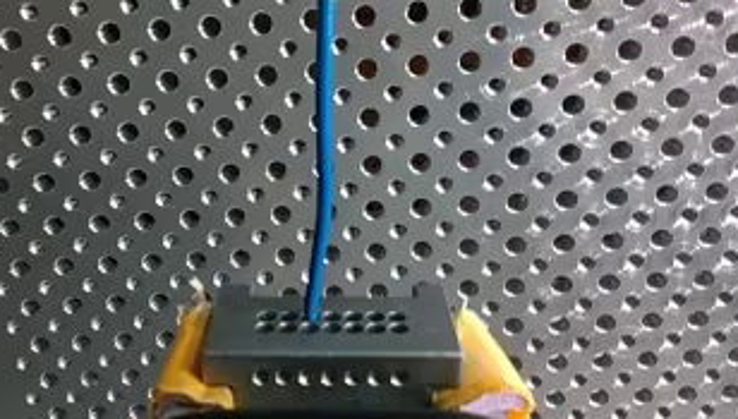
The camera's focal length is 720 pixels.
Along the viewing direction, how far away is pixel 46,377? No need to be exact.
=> 0.34 meters.
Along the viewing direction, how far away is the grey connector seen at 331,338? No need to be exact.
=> 0.11 meters.
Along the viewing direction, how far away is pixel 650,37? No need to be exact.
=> 0.29 meters.
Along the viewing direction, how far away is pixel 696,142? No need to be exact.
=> 0.30 meters.
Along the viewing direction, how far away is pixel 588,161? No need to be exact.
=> 0.30 meters.
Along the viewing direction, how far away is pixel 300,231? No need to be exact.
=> 0.31 meters.
